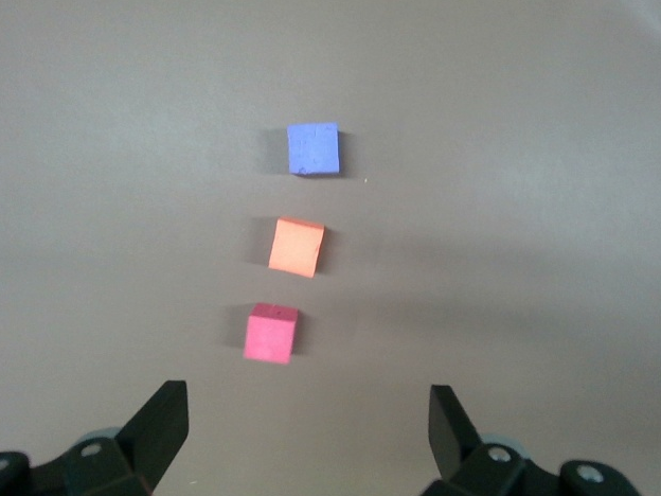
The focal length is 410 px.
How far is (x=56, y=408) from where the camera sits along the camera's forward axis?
0.615 metres

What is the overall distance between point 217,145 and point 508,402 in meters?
0.572

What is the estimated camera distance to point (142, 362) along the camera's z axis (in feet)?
1.988

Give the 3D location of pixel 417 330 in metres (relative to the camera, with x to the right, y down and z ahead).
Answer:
(0.129, 0.121, 0.602)

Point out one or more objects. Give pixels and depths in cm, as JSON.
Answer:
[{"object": "purple cube", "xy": [313, 149], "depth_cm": 50.7}, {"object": "pinkish-red cube", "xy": [270, 333], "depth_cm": 53.9}, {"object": "orange block", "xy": [297, 247], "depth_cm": 52.8}]

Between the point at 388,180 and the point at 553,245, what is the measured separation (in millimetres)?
258

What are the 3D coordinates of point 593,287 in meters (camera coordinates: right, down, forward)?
(0.388, 0.058, 0.596)

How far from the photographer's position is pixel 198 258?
583 millimetres

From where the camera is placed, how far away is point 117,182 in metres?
0.567

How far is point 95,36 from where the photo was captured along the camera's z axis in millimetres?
539

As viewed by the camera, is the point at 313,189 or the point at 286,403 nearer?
the point at 313,189

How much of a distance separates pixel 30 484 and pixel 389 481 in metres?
0.646

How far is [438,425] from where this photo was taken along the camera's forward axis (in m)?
0.140

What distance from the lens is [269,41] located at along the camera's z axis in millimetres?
542

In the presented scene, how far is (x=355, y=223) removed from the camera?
0.579 metres

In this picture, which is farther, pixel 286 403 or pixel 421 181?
pixel 286 403

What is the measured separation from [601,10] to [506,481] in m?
0.662
